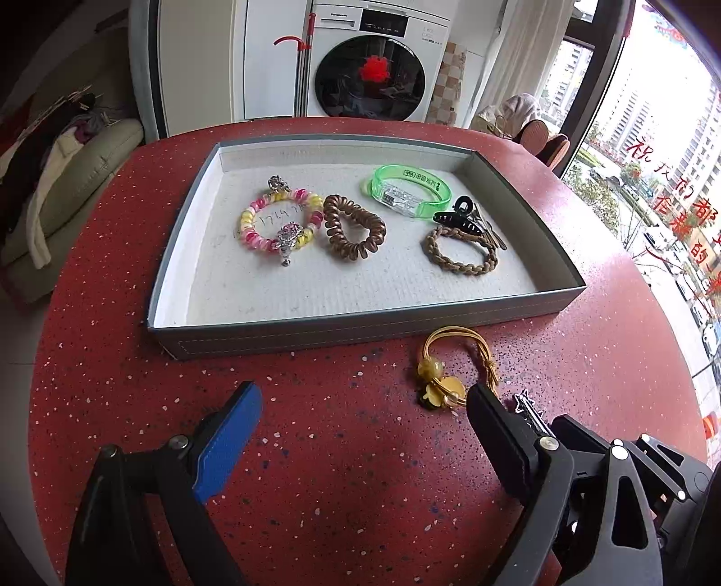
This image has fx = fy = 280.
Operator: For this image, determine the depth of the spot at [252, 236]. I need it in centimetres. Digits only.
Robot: 17.5
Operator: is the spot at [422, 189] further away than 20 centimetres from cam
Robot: yes
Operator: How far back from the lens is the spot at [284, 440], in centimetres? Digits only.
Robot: 12.0
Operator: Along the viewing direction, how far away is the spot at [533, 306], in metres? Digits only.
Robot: 0.166
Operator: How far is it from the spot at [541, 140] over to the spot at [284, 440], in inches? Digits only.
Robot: 43.0
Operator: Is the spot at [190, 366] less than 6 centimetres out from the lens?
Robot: no
